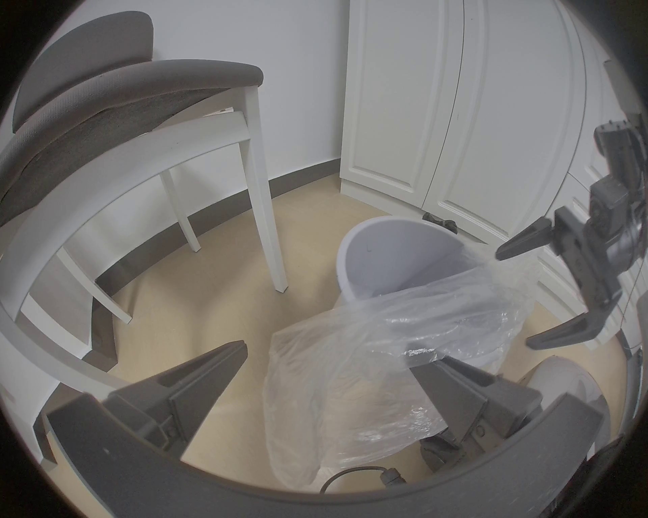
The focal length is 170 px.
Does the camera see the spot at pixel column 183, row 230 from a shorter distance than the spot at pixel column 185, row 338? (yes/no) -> No
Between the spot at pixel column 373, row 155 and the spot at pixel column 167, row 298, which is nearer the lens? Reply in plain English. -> The spot at pixel column 167, row 298 is the nearer one.
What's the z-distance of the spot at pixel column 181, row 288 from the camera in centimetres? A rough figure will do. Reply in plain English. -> It's roughly 43 cm from the lens.
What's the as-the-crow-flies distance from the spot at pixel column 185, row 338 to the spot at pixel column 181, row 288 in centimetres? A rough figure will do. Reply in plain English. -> That's roughly 17 cm.
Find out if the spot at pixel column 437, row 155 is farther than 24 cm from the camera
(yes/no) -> Yes
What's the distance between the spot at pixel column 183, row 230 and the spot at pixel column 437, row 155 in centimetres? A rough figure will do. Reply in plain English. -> Approximately 86 cm.
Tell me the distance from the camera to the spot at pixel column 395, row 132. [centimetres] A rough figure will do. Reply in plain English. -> About 50 cm.
